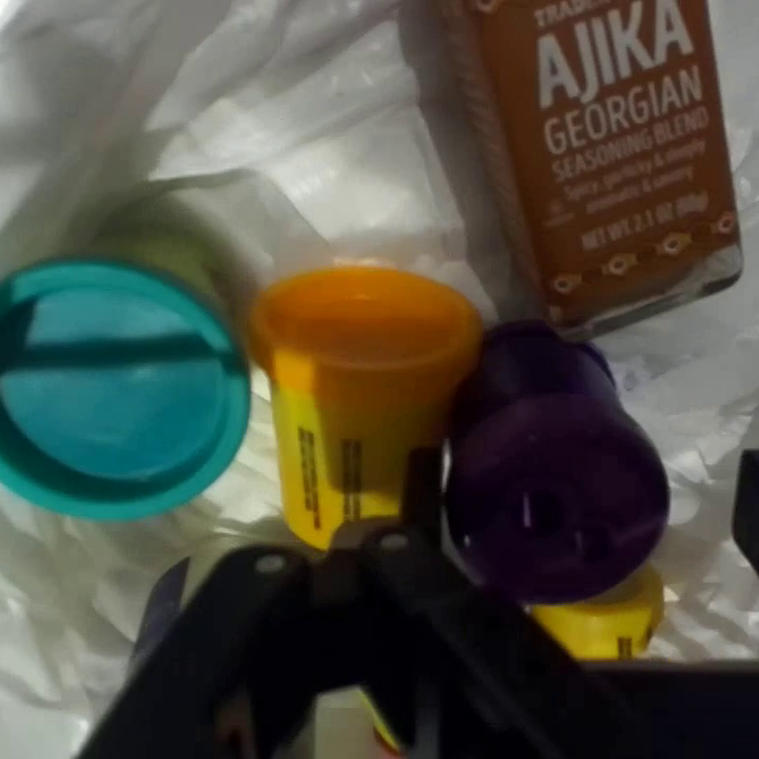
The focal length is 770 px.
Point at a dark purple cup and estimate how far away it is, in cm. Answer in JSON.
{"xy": [559, 486], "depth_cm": 15.3}
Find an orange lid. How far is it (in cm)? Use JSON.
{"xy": [362, 330], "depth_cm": 16.4}
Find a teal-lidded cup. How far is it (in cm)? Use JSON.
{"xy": [99, 425], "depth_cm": 14.2}
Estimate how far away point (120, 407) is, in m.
0.142
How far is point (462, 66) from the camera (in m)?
0.152
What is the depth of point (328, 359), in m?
0.152
